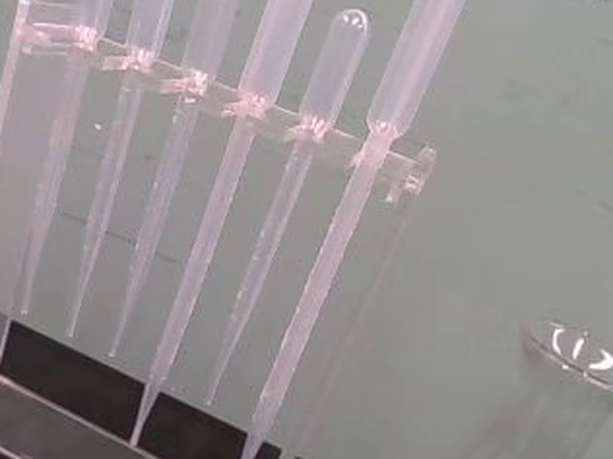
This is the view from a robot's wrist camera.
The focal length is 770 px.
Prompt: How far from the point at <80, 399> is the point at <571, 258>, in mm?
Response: 393 mm

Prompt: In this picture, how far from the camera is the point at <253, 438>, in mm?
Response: 300 mm

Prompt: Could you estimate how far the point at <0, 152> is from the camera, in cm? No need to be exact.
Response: 29 cm

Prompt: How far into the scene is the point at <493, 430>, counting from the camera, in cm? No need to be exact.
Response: 26 cm

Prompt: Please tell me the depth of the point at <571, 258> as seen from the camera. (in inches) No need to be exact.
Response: 24 in

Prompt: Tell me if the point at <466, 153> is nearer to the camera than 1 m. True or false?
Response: True

